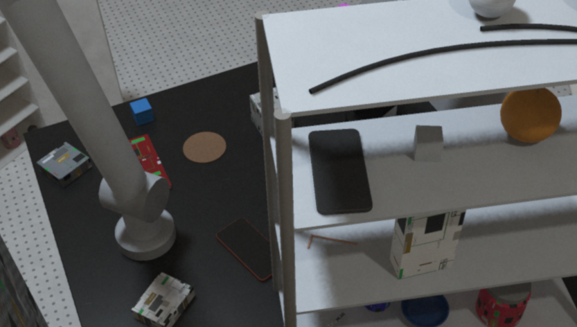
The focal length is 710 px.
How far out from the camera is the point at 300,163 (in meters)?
0.969

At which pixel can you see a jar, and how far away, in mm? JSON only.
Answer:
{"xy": [503, 305], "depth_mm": 1176}

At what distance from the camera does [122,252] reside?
1361 millimetres

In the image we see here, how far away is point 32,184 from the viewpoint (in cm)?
276.7

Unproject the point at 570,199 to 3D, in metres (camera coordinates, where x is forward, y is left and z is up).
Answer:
(1.173, -0.469, -0.059)

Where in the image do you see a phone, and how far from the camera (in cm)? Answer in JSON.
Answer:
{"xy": [248, 247], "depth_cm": 136.4}

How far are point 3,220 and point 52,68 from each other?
1.884 m

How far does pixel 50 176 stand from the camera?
1496 mm

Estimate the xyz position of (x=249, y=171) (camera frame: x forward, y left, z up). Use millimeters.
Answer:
(1512, 83, -17)

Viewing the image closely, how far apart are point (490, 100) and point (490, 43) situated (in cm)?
63.2

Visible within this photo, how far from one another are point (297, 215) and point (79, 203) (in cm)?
71.2

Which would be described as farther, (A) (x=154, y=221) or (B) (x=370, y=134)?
(A) (x=154, y=221)

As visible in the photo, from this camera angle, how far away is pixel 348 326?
1243mm

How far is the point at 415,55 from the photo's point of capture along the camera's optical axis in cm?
80.0

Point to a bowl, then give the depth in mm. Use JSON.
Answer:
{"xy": [426, 311], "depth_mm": 1256}

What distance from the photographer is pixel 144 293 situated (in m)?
1.275

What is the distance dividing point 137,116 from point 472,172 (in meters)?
0.883

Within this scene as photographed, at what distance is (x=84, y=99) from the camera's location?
1.019 m

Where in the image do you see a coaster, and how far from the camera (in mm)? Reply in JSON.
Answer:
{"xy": [204, 147], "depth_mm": 1558}

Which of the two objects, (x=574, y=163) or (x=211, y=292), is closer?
(x=574, y=163)

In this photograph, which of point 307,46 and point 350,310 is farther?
point 350,310
